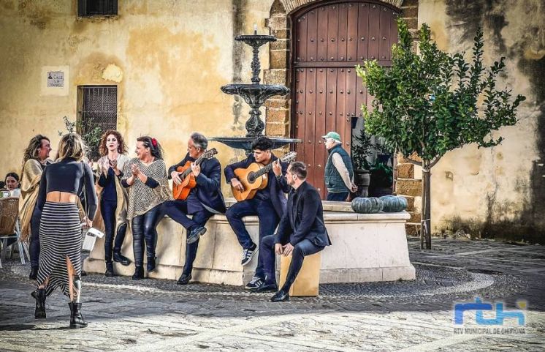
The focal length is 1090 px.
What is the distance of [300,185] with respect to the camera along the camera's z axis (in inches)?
401

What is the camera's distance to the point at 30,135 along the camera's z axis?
21094mm

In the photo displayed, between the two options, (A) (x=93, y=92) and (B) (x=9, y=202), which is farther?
(A) (x=93, y=92)

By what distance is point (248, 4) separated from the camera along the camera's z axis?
18.8 metres

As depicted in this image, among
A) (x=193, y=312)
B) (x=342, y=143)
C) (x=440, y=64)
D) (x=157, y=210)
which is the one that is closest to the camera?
(x=193, y=312)

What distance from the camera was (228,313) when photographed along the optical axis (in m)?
9.36

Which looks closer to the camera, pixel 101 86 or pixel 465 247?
pixel 465 247

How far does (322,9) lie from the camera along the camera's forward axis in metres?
18.4

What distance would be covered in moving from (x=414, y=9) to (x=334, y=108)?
2196 millimetres

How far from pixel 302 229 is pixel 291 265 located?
0.35m

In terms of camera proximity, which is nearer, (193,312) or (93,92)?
(193,312)

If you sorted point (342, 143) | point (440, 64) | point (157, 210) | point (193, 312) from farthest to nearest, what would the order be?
point (342, 143) → point (440, 64) → point (157, 210) → point (193, 312)

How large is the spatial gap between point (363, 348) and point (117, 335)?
1861mm

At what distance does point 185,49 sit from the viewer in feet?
63.6

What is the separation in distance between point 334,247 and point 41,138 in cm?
347

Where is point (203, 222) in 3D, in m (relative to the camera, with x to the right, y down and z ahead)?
(-0.72, 0.49, 11.34)

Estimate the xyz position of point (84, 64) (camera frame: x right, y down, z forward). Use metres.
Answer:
(-3.53, -2.08, 20.34)

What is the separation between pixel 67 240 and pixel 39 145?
130 inches

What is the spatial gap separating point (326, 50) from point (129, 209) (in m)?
7.53

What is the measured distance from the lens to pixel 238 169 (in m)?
11.3

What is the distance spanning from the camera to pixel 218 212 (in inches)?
449

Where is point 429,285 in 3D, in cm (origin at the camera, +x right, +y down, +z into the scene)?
(165, 116, 1145)

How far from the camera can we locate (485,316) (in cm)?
941
